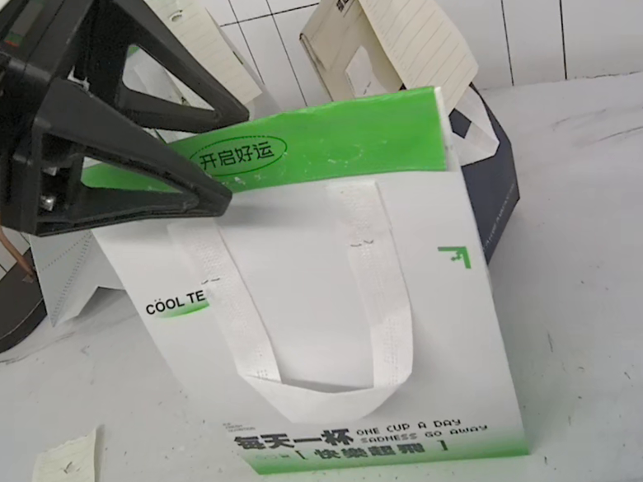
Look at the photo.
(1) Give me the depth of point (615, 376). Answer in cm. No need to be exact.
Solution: Looking through the camera, point (615, 376) is about 40 cm away.
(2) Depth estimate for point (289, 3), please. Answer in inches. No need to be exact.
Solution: In this image, the depth of point (289, 3) is roughly 28 in.
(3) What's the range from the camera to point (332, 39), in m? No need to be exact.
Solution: Point (332, 39) is at a depth of 0.35 m.
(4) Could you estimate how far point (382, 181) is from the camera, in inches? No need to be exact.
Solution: The estimated depth of point (382, 181) from the camera is 10 in.
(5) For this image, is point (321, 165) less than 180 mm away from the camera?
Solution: No
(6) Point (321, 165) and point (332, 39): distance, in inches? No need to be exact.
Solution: A string stretched from point (321, 165) to point (332, 39) would measure 5 in.
